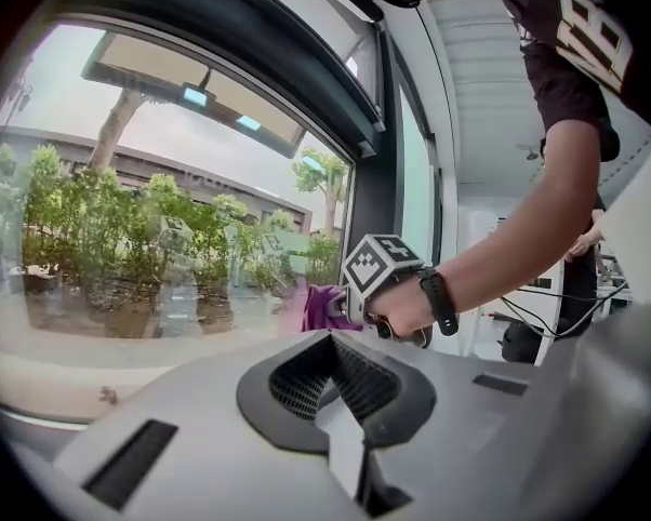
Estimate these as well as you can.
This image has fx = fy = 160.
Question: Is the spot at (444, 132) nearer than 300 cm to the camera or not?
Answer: yes

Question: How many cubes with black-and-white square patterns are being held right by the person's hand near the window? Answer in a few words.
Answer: Just one

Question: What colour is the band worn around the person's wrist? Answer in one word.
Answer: Black

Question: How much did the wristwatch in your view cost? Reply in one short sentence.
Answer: I can't tell the watch's price from the photo.

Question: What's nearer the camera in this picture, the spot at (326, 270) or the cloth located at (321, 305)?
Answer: cloth located at (321, 305)

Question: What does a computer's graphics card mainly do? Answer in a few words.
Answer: Renders images for display

